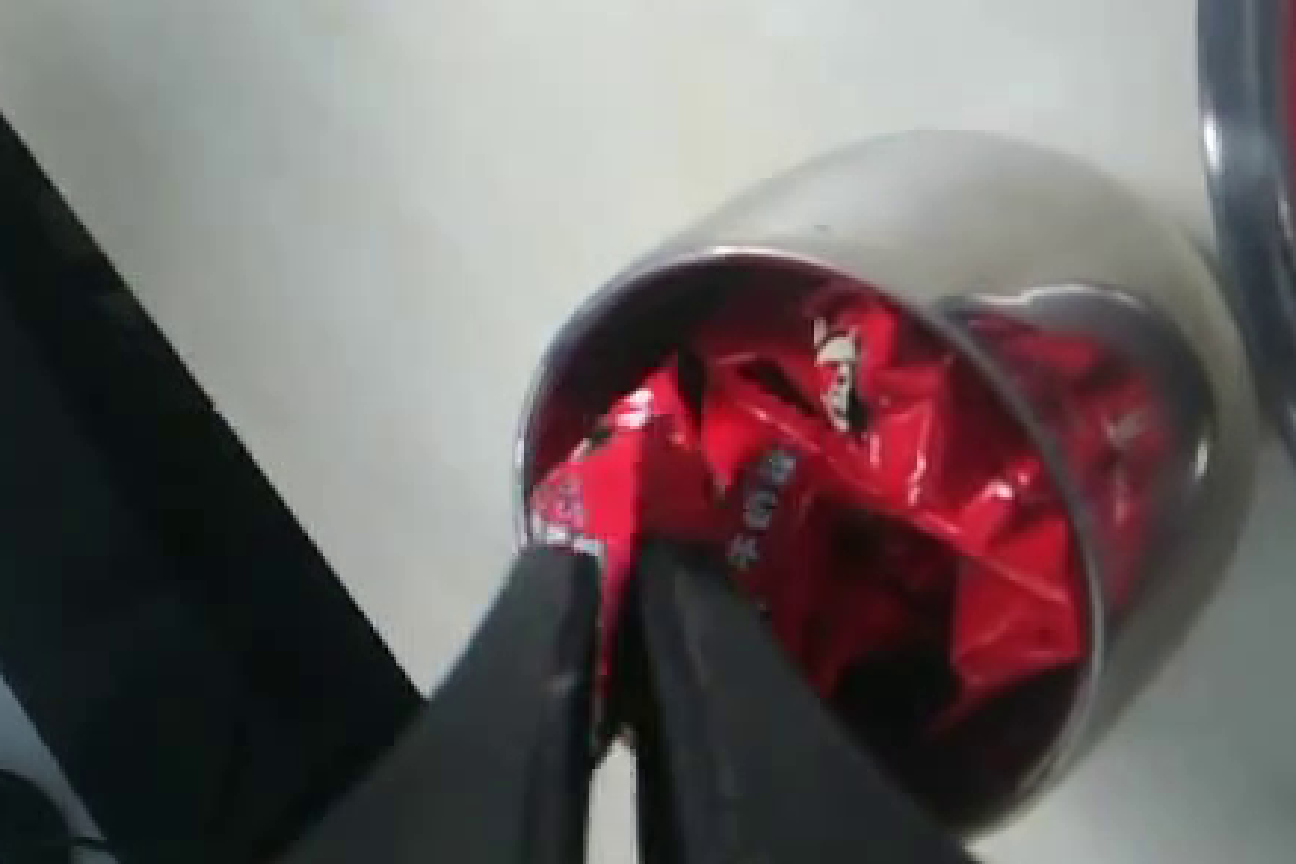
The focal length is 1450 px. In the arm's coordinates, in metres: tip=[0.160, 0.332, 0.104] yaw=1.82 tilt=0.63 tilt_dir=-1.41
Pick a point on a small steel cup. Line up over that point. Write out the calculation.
Small steel cup: pixel (1001, 244)
Where the gripper would land: (852, 469)
Offset right in the image ≈ 0.005 m
Offset up in the image ≈ 0.021 m
Image right, in the arm's axes = (cos(yaw), sin(yaw)) = (cos(1.82), sin(1.82)) = (-0.247, 0.969)
Image up, in the arm's axes = (-sin(yaw), cos(yaw)) = (-0.969, -0.247)
Move = offset right × image right + offset up × image up = 0.005 × (-0.247, 0.969) + 0.021 × (-0.969, -0.247) = (-0.022, 0.000) m
Goal = tip + move = (0.160, 0.332) + (-0.022, 0.000) = (0.138, 0.332) m
Distance to move = √((-0.022)² + 0.000²) = 0.022 m
Lined up already (within 0.02 m)? 0.022 ≥ 0.02, so no
